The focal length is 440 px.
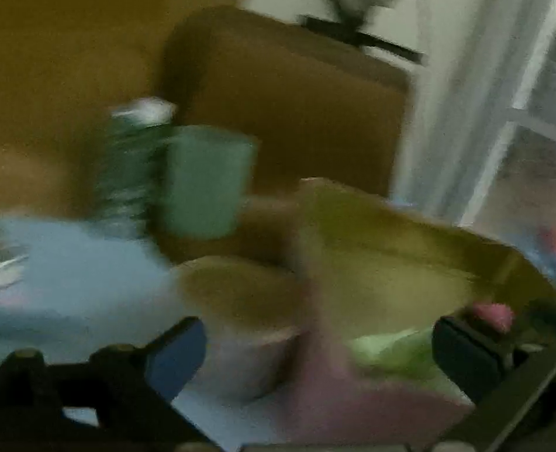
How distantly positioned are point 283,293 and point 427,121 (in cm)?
50.5

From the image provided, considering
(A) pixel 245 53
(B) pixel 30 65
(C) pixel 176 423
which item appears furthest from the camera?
(A) pixel 245 53

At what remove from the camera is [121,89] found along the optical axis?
1.333 feet

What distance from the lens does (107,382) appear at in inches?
3.28

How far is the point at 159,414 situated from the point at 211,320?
0.526 feet

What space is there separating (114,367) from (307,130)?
0.45 meters

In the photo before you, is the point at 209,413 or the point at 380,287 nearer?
the point at 209,413

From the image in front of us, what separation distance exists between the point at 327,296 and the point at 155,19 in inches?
12.42

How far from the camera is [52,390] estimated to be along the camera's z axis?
77mm

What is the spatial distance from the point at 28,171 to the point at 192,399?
0.963 ft

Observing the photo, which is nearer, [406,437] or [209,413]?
[406,437]

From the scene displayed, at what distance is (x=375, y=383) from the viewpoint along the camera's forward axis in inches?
7.77

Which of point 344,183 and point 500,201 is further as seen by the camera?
point 500,201

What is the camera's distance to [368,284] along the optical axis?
44.3 centimetres

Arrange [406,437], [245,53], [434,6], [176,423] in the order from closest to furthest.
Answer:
[176,423], [406,437], [245,53], [434,6]

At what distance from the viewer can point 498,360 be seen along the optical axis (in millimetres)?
99

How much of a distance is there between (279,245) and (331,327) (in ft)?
0.80

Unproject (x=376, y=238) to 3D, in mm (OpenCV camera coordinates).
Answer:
(114, 14, 498)

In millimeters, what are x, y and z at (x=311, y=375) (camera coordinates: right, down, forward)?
(17, 81, 227)

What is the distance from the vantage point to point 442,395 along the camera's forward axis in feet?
0.66

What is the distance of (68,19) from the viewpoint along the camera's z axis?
34.0 centimetres

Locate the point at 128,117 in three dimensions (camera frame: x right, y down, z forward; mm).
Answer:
(-134, -95, 364)

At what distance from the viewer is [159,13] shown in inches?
15.08
